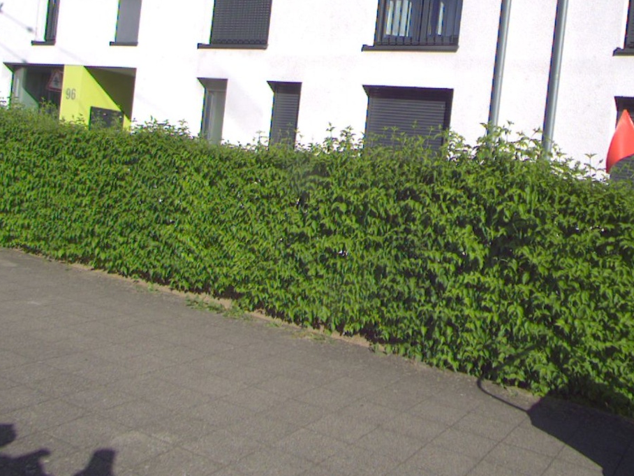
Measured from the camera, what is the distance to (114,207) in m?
7.28

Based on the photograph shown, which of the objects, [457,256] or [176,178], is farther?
[176,178]

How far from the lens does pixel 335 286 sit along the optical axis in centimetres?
581

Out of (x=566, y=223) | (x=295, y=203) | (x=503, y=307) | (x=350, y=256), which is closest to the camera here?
(x=566, y=223)

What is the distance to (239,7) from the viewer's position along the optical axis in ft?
36.9

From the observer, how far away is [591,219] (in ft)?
14.5

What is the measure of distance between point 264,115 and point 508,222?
21.7ft

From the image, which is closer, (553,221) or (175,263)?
(553,221)

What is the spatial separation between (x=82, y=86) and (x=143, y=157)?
7.11 metres

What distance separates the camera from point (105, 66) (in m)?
12.8

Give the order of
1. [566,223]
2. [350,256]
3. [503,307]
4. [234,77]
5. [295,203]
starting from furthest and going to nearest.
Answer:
[234,77] > [295,203] > [350,256] > [503,307] > [566,223]

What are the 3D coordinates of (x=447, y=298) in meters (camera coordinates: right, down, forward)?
(0.95, 0.42, 4.95)

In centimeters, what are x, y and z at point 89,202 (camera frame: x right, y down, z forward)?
(-241, -38, 764)

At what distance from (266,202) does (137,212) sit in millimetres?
1697

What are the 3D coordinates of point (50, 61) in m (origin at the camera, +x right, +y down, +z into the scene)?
(-5.15, -3.30, 13.78)

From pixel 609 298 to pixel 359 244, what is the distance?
1.98 metres

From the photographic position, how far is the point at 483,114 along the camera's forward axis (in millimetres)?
8582

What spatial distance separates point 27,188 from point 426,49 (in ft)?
16.9

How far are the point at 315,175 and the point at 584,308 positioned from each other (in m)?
2.45

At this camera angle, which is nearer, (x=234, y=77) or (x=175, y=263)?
(x=175, y=263)

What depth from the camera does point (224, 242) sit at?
644 cm

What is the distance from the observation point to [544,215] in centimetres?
457

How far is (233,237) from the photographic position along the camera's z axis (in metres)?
6.41
